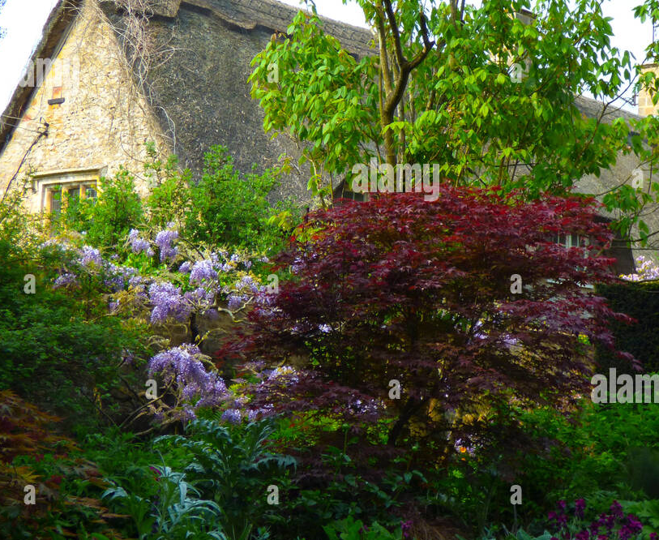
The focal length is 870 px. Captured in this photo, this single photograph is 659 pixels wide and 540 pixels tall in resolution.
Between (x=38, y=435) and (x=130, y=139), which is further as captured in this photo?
(x=130, y=139)

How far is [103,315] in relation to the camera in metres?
8.45

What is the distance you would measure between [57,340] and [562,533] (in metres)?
4.05

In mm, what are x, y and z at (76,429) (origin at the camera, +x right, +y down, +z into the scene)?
(-1916, 1205, 6857)

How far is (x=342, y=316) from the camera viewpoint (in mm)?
5876

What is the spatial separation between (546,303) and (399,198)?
131cm

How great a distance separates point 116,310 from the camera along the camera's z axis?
348 inches

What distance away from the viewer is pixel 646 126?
8.82 m

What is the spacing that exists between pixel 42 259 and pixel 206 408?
2.10 meters

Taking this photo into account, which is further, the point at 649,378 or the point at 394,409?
the point at 649,378

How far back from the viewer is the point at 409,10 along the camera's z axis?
908 centimetres

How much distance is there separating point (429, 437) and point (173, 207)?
6719mm

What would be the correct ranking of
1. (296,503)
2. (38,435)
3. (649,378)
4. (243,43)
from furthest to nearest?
(243,43) → (649,378) → (296,503) → (38,435)

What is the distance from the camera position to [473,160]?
886 cm

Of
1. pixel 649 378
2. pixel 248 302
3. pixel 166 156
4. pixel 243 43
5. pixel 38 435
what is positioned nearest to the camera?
pixel 38 435

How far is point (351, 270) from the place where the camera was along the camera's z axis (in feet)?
19.2

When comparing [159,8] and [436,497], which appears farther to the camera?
[159,8]

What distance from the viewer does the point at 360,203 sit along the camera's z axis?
6284 mm

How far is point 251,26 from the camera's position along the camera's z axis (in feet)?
51.5

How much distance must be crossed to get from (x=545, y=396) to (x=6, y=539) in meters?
3.36

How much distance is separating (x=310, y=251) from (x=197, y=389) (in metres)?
2.74

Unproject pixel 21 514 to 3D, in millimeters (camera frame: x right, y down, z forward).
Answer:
(-1334, 1059, 3962)

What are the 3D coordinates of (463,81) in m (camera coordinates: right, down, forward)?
(1.30, -1.83, 8.28)
